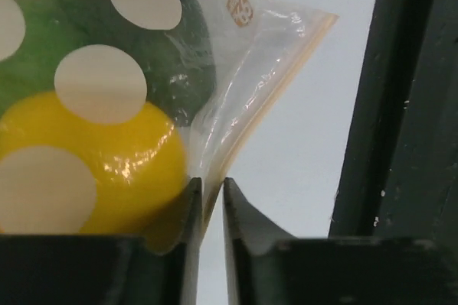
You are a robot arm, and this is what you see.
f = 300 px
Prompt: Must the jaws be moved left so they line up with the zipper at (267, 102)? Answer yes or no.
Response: no

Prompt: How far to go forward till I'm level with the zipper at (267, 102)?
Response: Close to 0.073 meters.

